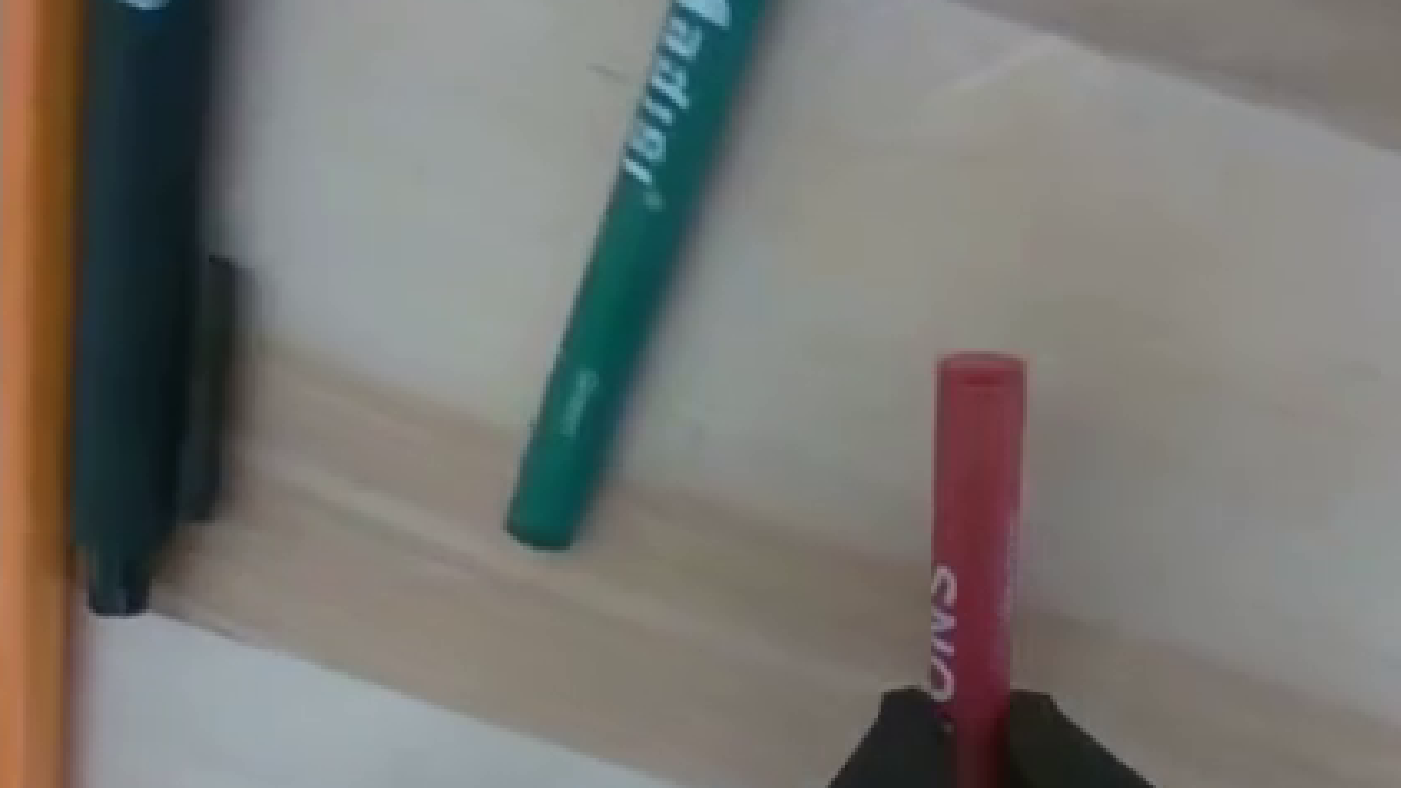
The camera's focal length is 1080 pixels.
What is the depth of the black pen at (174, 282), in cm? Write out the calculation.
Actual size ≈ 1.5 cm
Edges: (81, 280), (237, 285)
Apparent size = √((237 − 81)² + (285 − 280)²) = 156 px
Distance = focal length × actual size / apparent size = 1080 × 1.5 / 156 = 10.4 cm
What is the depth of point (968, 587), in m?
0.10
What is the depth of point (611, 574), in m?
0.12
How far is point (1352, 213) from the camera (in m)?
0.10
